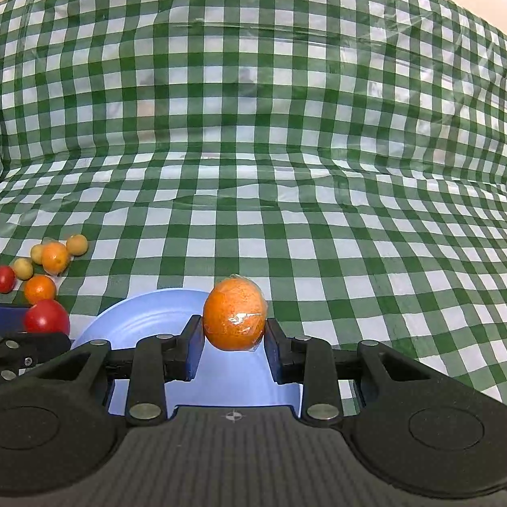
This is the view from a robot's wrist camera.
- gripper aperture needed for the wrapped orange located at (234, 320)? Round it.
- About 0.03 metres
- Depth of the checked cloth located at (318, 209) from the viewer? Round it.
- About 0.43 metres
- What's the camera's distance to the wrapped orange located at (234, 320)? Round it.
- About 0.14 metres
